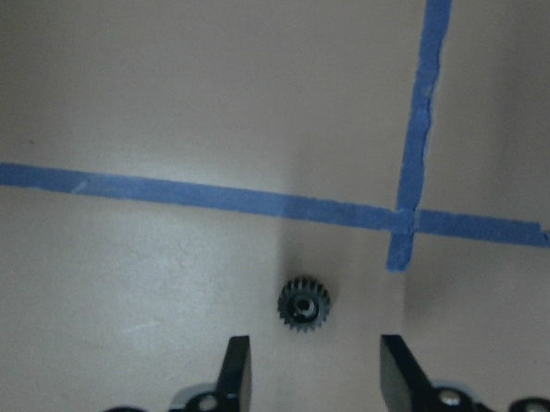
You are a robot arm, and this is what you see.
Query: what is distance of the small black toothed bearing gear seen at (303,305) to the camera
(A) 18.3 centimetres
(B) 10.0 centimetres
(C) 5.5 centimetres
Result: A
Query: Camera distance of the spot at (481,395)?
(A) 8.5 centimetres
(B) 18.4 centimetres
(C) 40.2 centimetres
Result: B
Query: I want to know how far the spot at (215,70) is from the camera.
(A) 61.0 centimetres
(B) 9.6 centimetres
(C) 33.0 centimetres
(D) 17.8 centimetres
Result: D
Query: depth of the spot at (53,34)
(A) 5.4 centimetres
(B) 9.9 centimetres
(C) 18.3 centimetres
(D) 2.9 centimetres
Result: C
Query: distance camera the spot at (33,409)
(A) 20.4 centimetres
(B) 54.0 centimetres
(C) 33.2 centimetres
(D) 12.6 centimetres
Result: A
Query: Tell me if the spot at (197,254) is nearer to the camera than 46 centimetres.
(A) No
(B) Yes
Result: B
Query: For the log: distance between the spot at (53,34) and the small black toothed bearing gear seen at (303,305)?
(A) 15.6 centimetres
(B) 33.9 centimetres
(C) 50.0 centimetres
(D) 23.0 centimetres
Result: A
